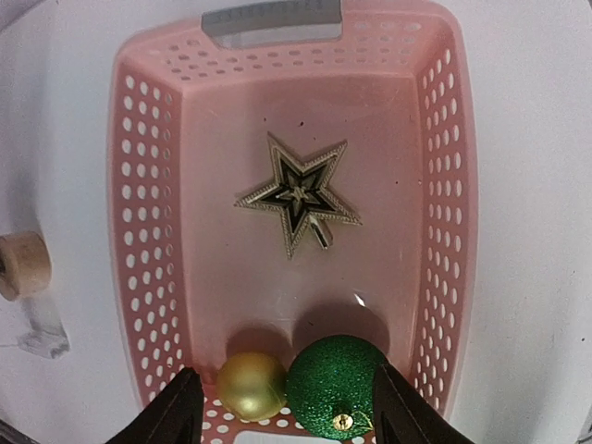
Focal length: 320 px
How far away does the star near 296,194 sit from the point where this was shot, in centimetres? Return JSON.

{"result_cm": 23.3}

How far away does the green ball near 336,386 sit from the point where this was shot, in centimetres? Return JSON.

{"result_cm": 17.8}

How far away does pixel 527,350 sit from the point where this was shot, in centimetres? Return JSON.

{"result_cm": 21.5}

How far away does the pink basket near 148,185 sit from the point where this was shot, in centimetres? Return JSON.

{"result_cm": 20.9}

How far away does the gold ball near 252,386 sit from the point where this was shot, in centimetres? Return JSON.

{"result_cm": 20.7}

How far away does pixel 164,202 sit from the point where this was shot, in centimetres? Return JSON.

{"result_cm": 22.9}

